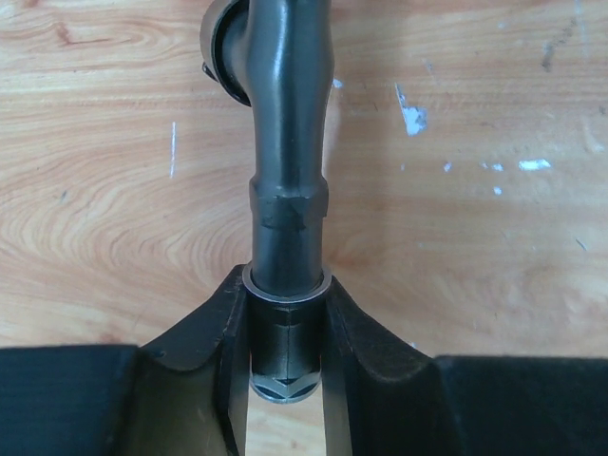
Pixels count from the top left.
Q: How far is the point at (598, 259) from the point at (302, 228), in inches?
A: 4.1 inches
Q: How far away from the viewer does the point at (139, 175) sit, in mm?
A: 172 millimetres
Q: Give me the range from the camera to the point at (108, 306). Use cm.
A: 19.4 centimetres
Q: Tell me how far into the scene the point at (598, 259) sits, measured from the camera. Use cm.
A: 13.7 centimetres
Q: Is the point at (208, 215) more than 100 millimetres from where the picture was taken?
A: yep
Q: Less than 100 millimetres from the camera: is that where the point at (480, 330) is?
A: nope
